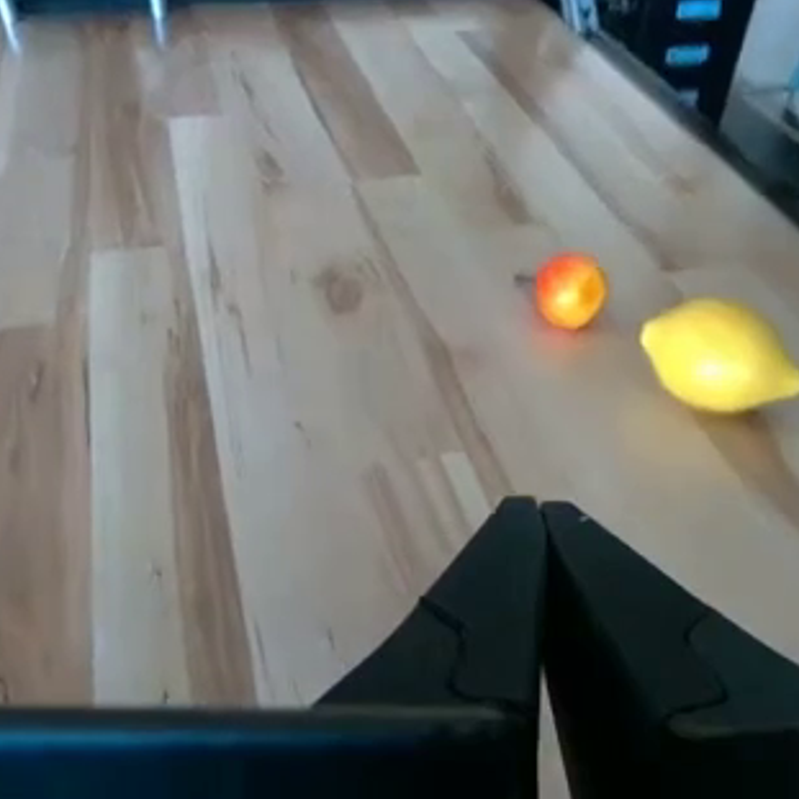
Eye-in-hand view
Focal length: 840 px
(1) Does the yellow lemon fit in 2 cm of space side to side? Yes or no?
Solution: No.
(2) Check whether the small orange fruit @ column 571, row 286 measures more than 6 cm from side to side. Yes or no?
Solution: No.
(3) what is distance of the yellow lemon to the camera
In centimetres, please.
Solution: Close to 31.7 cm.
